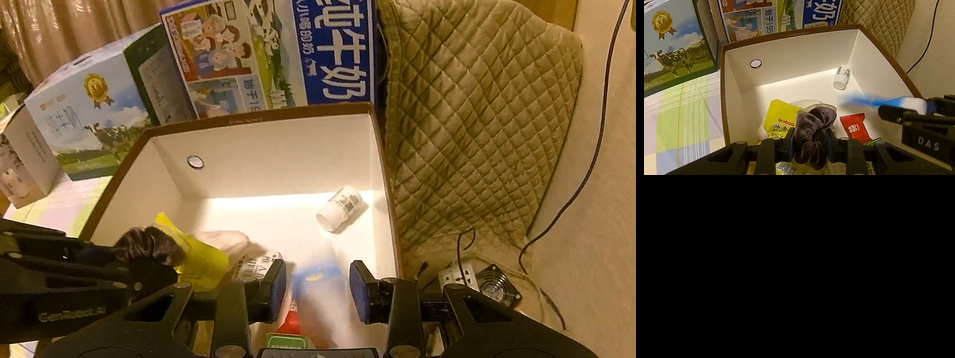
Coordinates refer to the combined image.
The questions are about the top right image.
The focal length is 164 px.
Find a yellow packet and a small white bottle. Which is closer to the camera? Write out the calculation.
Yellow packet: pixel (779, 115), depth ≈ 19.4 cm
Small white bottle: pixel (841, 77), depth ≈ 31.9 cm
Depths: 19.4 < 31.9
Answer: yellow packet
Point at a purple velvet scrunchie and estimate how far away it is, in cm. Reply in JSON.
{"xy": [813, 125], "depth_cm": 13.5}
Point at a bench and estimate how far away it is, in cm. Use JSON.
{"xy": [685, 117], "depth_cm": 25.6}
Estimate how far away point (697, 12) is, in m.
0.21
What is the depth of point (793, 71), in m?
0.32
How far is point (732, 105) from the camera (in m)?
0.19
